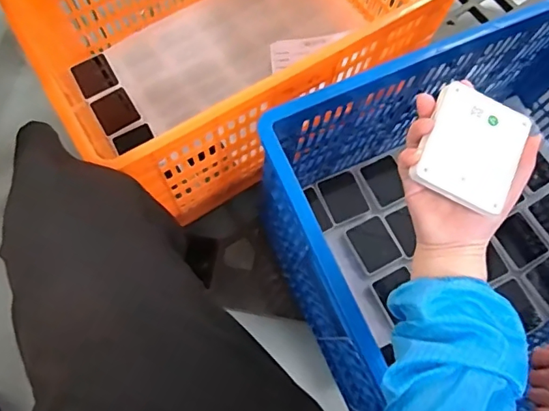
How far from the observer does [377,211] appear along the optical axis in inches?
39.51

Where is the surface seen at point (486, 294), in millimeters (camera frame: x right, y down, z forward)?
(179, 72, 427)

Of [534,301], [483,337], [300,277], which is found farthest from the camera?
[534,301]

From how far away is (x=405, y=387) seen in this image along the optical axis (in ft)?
1.323

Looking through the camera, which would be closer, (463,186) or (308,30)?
(463,186)

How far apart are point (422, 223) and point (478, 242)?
0.172 feet

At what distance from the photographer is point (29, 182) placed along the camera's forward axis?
514mm

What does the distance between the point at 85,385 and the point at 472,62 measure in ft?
2.341

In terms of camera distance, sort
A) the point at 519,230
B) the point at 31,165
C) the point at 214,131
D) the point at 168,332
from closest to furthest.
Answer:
the point at 168,332 → the point at 31,165 → the point at 214,131 → the point at 519,230

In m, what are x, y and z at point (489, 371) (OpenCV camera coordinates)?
(0.160, 0.120, 0.385)

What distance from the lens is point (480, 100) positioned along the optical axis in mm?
426

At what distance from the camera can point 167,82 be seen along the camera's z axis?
3.449 ft

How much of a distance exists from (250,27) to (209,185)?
0.418m

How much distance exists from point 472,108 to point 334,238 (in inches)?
23.37

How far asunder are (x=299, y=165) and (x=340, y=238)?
20.9 cm

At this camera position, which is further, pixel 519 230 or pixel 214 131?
pixel 519 230

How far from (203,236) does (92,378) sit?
1.932 ft

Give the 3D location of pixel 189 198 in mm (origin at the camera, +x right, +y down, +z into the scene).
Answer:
(-157, -17, 902)

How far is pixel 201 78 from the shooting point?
1.054 m

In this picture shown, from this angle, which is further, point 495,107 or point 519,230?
point 519,230

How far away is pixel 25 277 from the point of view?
1.512 ft

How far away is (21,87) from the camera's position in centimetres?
123.5

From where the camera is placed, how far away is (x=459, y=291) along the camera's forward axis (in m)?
0.417
